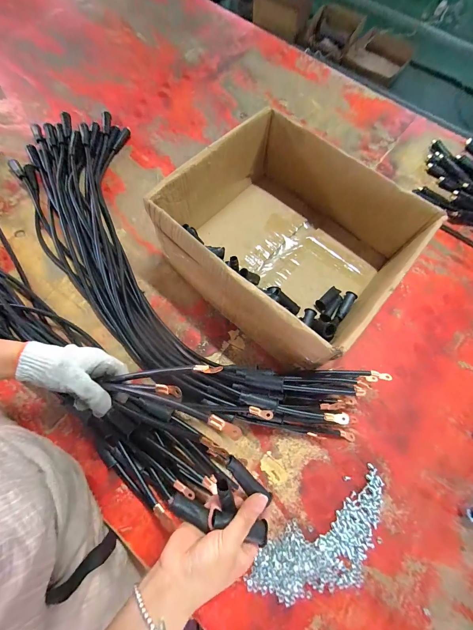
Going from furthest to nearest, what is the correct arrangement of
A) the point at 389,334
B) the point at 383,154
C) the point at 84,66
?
the point at 84,66 → the point at 383,154 → the point at 389,334

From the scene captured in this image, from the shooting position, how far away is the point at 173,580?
25.4cm

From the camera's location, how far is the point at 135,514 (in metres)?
0.44

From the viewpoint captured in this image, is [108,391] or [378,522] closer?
[108,391]

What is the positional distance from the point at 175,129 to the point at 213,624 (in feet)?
3.40

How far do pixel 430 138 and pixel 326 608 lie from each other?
1074mm

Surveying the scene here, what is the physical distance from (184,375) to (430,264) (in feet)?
1.98

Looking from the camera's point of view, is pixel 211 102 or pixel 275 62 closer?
pixel 211 102

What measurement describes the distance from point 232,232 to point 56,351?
1.364 ft

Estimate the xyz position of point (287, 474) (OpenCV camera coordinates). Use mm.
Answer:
(87, 273, 463)

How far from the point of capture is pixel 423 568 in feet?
1.40

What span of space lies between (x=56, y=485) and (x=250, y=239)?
1.747 ft

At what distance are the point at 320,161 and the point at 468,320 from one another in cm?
47.1

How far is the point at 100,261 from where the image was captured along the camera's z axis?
57.6 centimetres

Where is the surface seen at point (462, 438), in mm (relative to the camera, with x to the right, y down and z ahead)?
(413, 227, 494)

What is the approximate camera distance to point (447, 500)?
0.46 m

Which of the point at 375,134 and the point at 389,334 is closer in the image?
the point at 389,334

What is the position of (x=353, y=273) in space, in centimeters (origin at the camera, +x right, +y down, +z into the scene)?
(25.7, -9.1, 59.1)

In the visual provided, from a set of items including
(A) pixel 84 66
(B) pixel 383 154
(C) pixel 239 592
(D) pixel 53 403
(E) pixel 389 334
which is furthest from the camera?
(A) pixel 84 66

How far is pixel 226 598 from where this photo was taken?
1.342 ft

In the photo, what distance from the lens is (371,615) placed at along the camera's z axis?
406mm

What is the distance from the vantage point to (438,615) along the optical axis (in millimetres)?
411

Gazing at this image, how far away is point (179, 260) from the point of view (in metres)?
0.51
